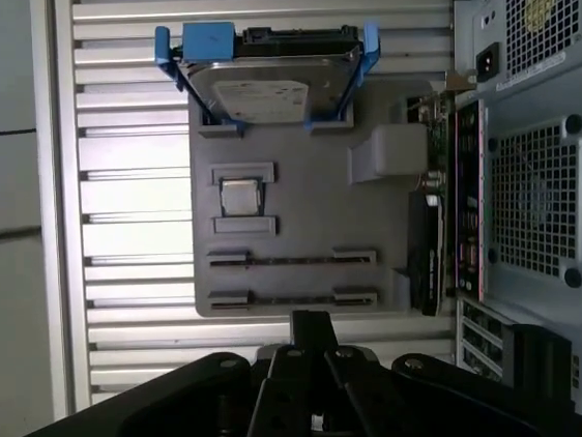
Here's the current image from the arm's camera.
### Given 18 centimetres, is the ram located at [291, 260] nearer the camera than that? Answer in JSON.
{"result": false}

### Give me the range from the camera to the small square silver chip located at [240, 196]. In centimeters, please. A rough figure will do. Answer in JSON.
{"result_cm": 35}

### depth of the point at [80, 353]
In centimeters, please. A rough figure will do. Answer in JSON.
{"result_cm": 37}

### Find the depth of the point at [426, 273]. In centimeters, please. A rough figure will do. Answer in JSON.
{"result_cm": 30}

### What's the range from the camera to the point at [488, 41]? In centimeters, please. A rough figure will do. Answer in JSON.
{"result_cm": 33}

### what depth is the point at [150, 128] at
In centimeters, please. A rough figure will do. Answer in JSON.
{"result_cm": 36}

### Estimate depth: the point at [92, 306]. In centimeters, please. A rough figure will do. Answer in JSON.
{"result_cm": 37}

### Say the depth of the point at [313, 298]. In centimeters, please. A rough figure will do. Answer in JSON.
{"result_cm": 36}

